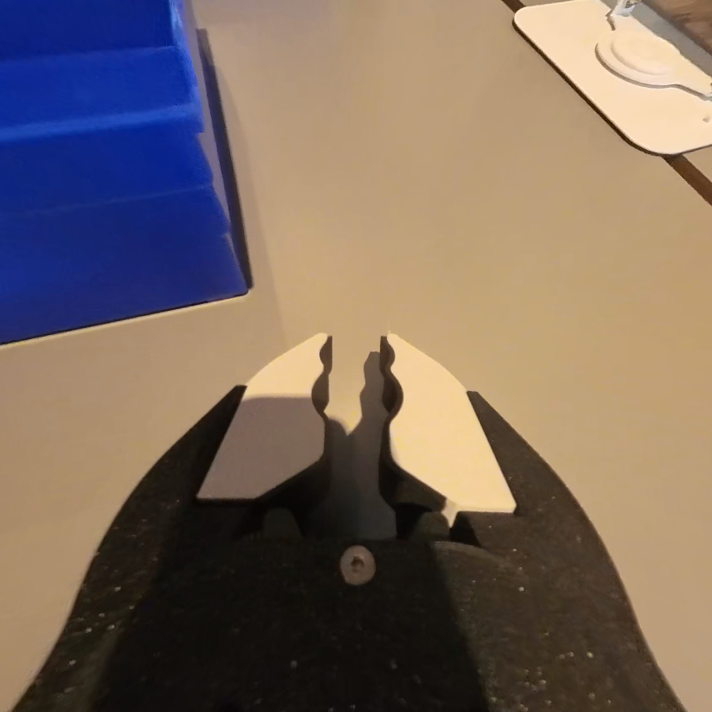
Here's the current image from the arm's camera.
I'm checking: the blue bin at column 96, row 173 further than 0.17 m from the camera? no
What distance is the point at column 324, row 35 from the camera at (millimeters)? 282 mm
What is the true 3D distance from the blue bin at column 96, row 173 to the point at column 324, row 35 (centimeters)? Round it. 31 cm
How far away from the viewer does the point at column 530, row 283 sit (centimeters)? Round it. 19 cm
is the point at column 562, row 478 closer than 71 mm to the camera no
